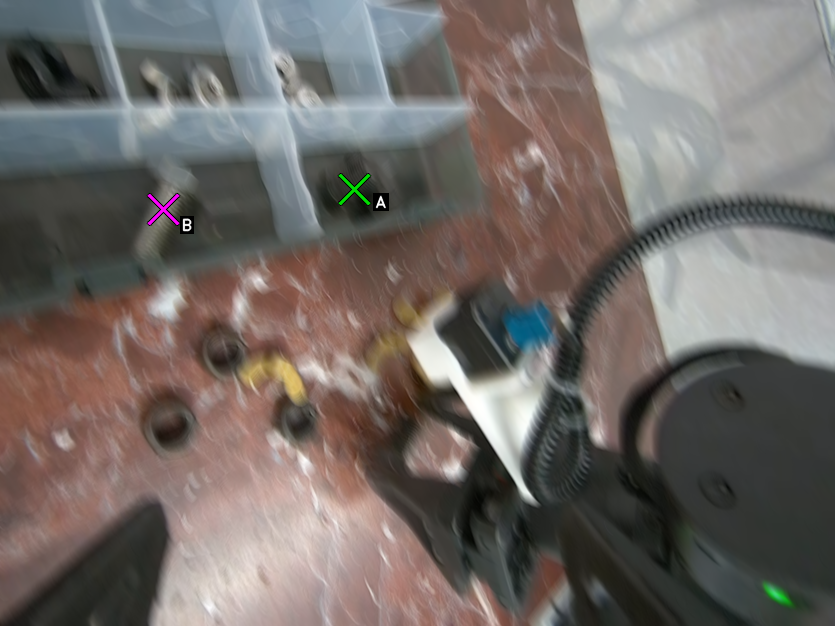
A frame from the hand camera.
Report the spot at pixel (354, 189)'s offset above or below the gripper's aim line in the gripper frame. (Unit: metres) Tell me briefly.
Shift 0.035 m up to line up.
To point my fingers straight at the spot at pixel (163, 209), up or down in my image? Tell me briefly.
Camera frame says up.
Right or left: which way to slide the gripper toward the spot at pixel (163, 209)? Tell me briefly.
Left, no doubt.
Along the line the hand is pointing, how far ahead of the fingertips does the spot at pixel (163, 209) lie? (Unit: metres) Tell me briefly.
Around 0.143 m forward.
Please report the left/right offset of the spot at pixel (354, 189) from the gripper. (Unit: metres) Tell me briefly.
It comes to 0.005 m to the left.
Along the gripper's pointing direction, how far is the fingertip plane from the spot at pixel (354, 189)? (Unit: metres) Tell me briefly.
Looks like 0.204 m.
